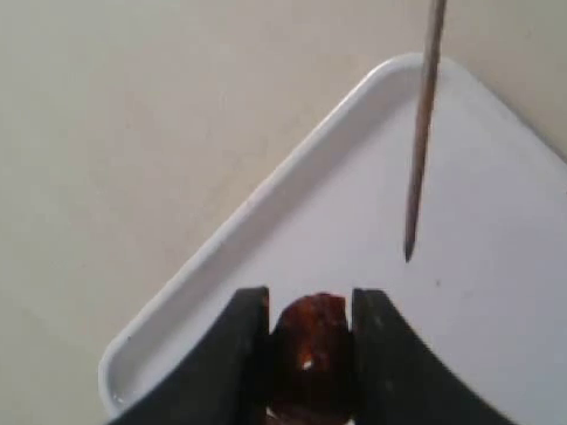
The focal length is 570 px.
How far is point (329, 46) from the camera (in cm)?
27.0
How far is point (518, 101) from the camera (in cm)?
24.6
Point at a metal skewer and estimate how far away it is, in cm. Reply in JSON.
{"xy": [431, 54], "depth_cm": 25.1}
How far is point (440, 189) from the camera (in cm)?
25.9
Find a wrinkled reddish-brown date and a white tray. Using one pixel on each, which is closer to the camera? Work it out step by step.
Wrinkled reddish-brown date: at (312, 399), depth: about 10.9 cm
White tray: at (536, 292), depth: about 25.0 cm
Compare the depths: 10.9 < 25.0
Closer to the camera: wrinkled reddish-brown date
